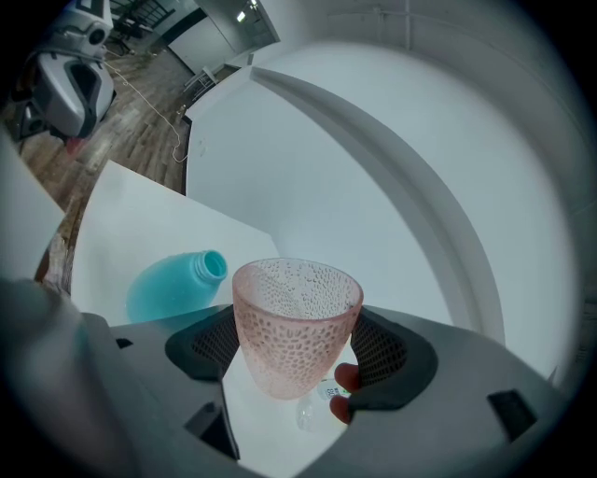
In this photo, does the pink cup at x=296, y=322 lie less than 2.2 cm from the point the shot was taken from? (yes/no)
No
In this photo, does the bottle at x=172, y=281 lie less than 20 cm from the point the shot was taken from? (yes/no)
Yes
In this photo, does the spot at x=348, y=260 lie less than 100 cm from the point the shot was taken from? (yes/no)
Yes
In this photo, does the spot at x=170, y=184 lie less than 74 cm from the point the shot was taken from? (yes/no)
No
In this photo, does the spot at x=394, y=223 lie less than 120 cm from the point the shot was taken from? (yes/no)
Yes
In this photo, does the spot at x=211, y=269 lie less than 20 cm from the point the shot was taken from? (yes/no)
Yes
